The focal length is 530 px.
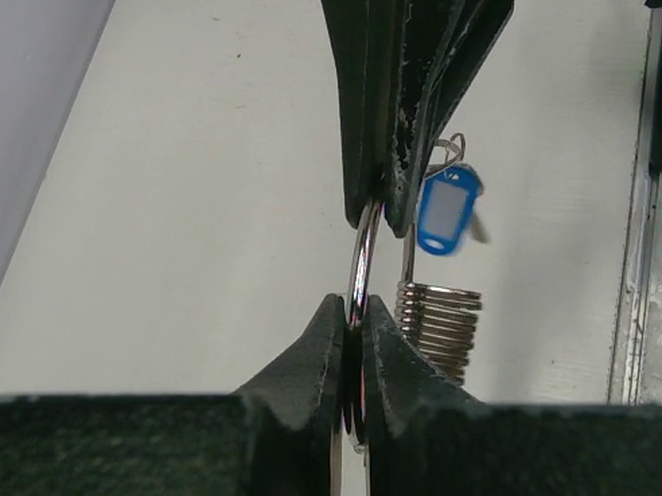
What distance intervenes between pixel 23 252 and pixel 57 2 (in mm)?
347

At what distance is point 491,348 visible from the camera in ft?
1.390

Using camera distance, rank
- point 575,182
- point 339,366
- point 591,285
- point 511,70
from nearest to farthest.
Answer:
point 339,366 → point 591,285 → point 575,182 → point 511,70

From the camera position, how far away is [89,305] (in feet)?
2.025

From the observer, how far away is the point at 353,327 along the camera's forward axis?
120 millimetres

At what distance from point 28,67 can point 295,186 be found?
1.427 feet

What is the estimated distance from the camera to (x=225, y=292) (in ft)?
1.791

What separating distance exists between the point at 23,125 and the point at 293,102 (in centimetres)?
39.1

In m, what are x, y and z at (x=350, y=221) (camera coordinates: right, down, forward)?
(0.005, -0.007, 0.141)

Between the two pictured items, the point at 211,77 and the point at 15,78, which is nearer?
the point at 211,77

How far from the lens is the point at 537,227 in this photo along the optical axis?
43.6 centimetres

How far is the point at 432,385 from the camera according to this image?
0.084 meters

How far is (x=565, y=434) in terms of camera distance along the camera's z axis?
0.032 metres

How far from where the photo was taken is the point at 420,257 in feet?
1.543

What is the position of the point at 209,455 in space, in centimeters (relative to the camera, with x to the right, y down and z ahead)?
(-0.7, 1.3, 3.3)

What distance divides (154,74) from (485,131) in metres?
0.444

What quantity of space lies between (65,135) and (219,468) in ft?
2.622

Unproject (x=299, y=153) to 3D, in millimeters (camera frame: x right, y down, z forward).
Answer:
(-33, -100, 559)

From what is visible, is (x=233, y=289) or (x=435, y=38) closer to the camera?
(x=435, y=38)

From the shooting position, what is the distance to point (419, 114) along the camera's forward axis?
11.9cm

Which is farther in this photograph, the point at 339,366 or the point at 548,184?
the point at 548,184

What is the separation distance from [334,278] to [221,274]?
0.129m

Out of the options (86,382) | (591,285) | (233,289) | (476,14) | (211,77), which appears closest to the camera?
(476,14)
